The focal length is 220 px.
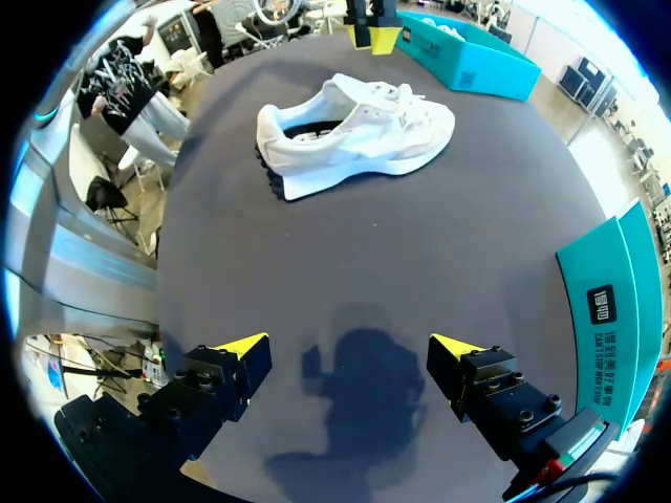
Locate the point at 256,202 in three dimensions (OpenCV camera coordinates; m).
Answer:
(-0.135, -0.079, 0.289)

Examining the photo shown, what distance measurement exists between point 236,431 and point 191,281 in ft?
0.73

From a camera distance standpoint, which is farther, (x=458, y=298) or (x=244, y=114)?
(x=244, y=114)

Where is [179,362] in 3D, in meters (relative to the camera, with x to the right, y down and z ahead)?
(-0.251, 0.154, 0.225)

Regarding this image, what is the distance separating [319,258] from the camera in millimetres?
260

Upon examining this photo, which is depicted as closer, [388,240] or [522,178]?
[388,240]

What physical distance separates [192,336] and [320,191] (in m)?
0.28

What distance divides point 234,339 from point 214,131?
1.403 feet

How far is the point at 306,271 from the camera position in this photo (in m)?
0.26

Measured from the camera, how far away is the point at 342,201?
281 millimetres

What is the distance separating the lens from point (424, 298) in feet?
0.79

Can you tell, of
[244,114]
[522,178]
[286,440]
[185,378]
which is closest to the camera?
[185,378]

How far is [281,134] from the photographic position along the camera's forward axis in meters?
0.20

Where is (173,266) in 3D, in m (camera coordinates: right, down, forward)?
(-0.283, 0.015, 0.270)

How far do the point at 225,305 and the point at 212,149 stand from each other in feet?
1.03

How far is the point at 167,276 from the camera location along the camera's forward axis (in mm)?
265

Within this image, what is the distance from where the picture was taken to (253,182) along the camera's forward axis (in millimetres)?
301

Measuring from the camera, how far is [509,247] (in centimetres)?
25.0

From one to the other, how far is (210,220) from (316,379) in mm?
272

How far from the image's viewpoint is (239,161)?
0.32m

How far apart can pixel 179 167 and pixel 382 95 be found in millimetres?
420

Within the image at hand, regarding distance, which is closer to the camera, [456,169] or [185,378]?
[185,378]

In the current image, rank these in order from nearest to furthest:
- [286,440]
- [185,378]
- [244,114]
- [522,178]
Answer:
[185,378] → [286,440] → [522,178] → [244,114]
